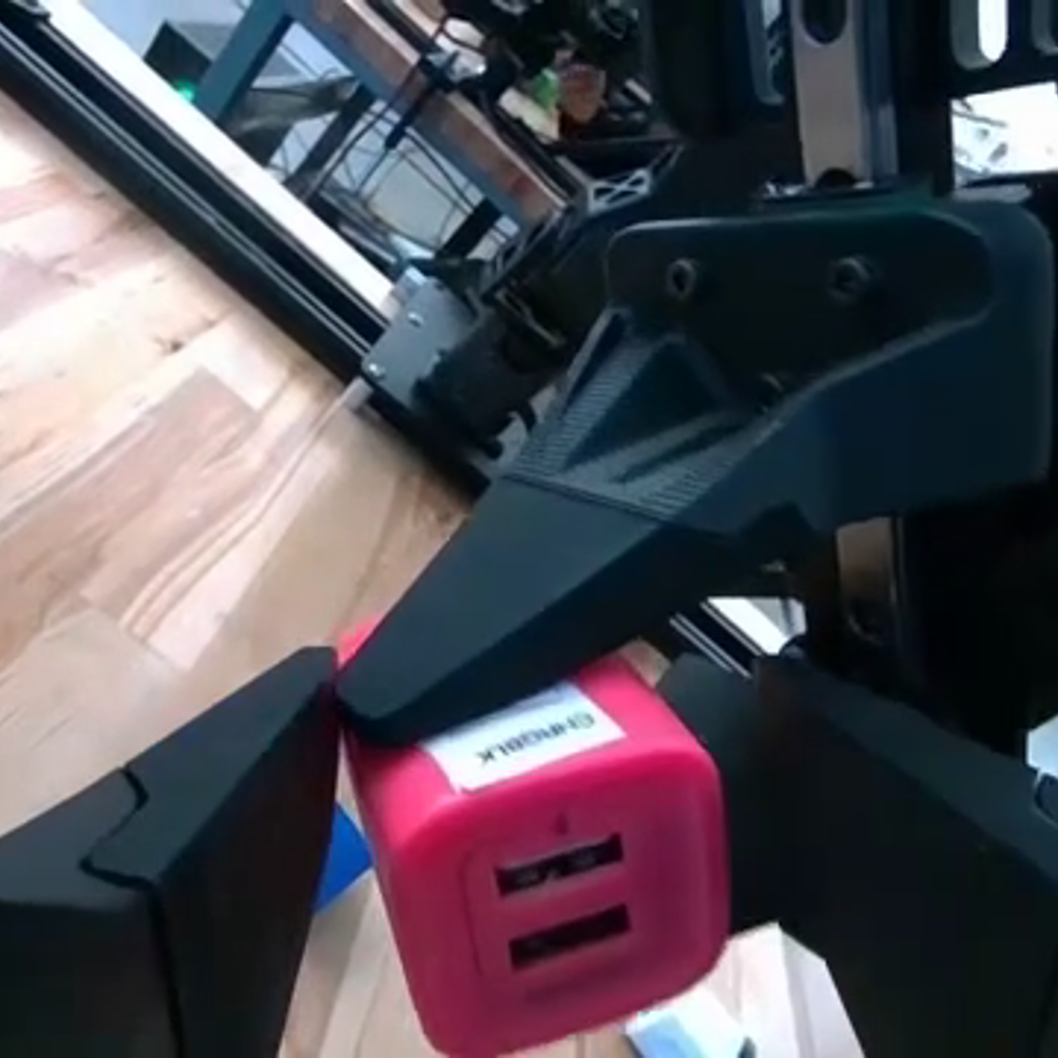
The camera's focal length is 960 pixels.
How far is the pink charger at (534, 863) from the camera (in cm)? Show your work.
Actual size: about 3.3 cm
Edge pixels: (386, 907), (724, 808)
Apparent size = sqrt((724 - 386)^2 + (907 - 808)^2) = 352 px
Depth = focal length * actual size / apparent size = 960 * 3.3 / 352 = 9.0 cm
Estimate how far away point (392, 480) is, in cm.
49.7
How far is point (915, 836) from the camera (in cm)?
7.2
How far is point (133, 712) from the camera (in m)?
0.290
